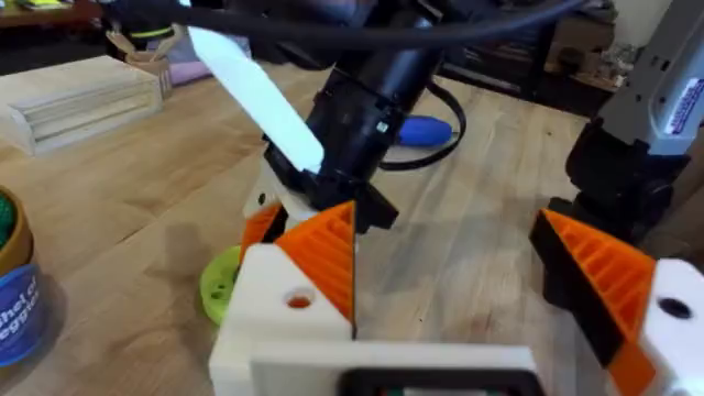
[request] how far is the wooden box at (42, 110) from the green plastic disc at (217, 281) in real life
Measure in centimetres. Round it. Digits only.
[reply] 33
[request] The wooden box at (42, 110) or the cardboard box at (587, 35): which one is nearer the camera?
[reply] wooden box
